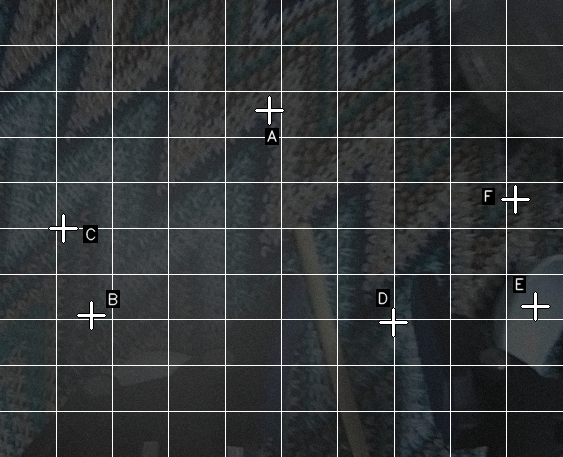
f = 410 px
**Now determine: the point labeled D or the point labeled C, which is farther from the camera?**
The point labeled D.

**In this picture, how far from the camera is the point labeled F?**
161 millimetres.

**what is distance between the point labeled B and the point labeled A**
95 millimetres.

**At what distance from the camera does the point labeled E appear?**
140 millimetres.

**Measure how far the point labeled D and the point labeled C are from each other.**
121 millimetres.

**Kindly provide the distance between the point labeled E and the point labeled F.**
51 millimetres.

